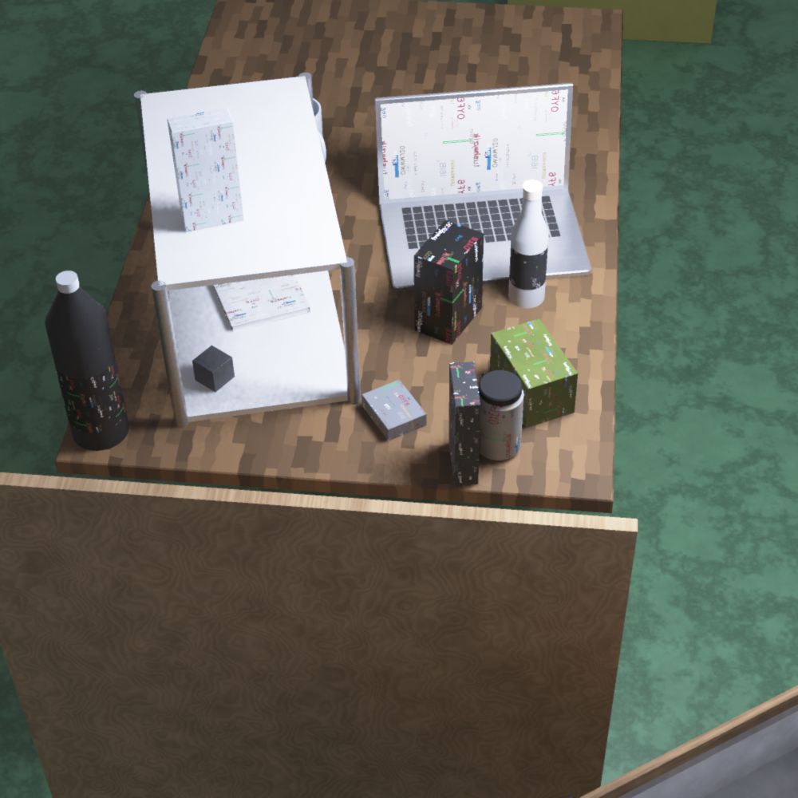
Prompt: Looking at this photo, what's the depth of the bottle at pixel <528, 250> (centimeters)? Return JSON.
Response: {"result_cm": 251}

Prompt: Is it the spot at <316, 341> or the spot at <88, 577> that's closer to the camera? Return JSON.
Response: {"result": "spot at <88, 577>"}

Prompt: The box at pixel <464, 423> is how far from the camera (centimeters)? Return JSON.
Response: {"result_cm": 223}

Prompt: the camera and the spot at <455, 382> less than 140 centimetres apart? Return JSON.
Response: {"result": false}

Prompt: Now determine: the spot at <553, 175> or the spot at <664, 176>, which is farther from the camera? Return JSON.
Response: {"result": "spot at <664, 176>"}

Prompt: I want to know how far the spot at <417, 214> is from the camera. Use centimeters. Return JSON.
Response: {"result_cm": 275}

Prompt: How far away from the viewer does the spot at <514, 416> sit (centimeters)? Return JSON.
Response: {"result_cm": 229}

